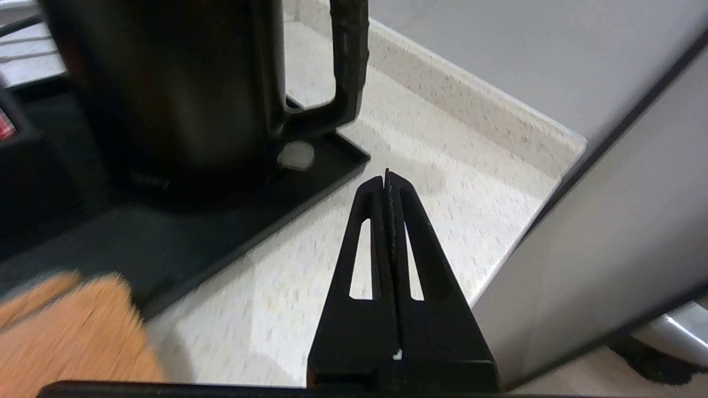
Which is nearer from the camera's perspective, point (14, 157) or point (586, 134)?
point (14, 157)

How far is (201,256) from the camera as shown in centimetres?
22.9

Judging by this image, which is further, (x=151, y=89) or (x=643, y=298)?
(x=643, y=298)

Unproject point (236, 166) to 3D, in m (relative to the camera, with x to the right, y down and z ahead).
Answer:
(-0.082, -0.023, 0.243)

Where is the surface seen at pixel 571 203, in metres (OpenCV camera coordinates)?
(0.239, 0.004, 0.395)

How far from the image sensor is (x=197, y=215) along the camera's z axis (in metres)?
0.25

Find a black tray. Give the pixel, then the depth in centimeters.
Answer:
(232, 231), 24.5 centimeters

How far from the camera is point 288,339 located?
21.0cm

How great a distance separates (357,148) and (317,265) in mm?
108

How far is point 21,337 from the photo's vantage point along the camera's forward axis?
163 mm

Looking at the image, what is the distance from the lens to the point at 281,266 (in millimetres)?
241

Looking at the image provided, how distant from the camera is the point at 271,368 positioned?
19.9 centimetres

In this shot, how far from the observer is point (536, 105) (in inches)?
13.94

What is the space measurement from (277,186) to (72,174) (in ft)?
0.48

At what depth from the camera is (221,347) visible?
20.0 centimetres

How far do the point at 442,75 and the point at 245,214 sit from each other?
0.24m

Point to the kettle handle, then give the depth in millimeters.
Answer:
[347, 61], 191 millimeters

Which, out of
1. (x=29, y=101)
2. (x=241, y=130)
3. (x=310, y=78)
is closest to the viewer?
(x=241, y=130)

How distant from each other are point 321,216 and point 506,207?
16.4 cm
